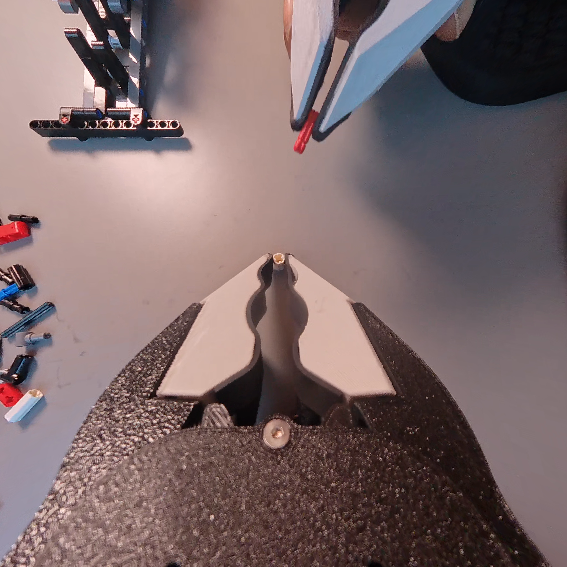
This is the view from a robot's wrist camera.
Would you say the point at column 531, row 549 or the point at column 475, row 366 is farther from the camera?
A. the point at column 475, row 366
B. the point at column 531, row 549
Answer: A. the point at column 475, row 366
In three-dimensional space, how far apart are the point at column 489, row 346 and the point at column 475, row 366?
Answer: 1.6 centimeters
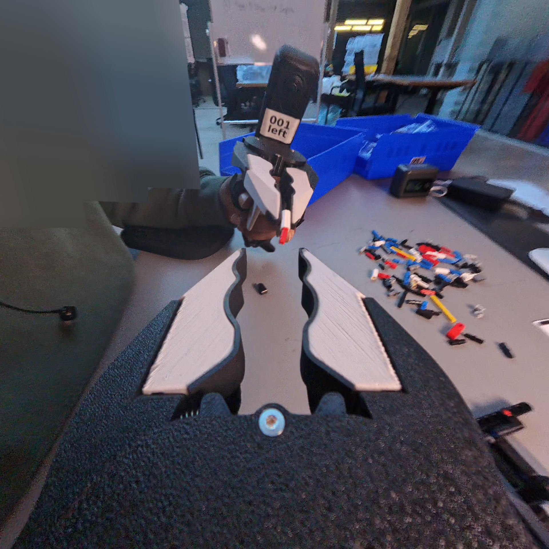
Would you say the point at column 458, row 138 or the point at column 25, row 455 is farther from the camera?
A. the point at column 25, row 455
B. the point at column 458, row 138
Answer: B. the point at column 458, row 138
In three-dimensional space, how far apart are the point at column 223, row 147 and the point at column 25, row 455?
A. 187.2 centimeters
B. 358.6 centimeters
C. 97.7 centimeters
D. 51.0 centimeters
Answer: D. 51.0 centimeters
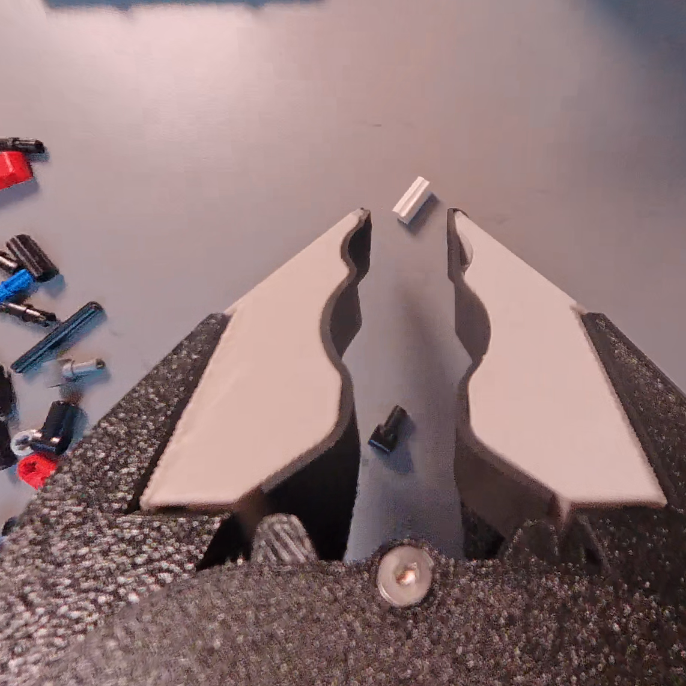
Would you say the point at column 631, row 556 or the point at column 409, row 111 is farther from the camera?
A. the point at column 409, row 111
B. the point at column 631, row 556
Answer: A. the point at column 409, row 111
In three-dimensional space, how far apart are the point at column 409, row 111 and the point at column 631, row 556?
A. 10.7 centimeters
B. 15.9 centimeters
C. 7.2 centimeters
Answer: B. 15.9 centimeters
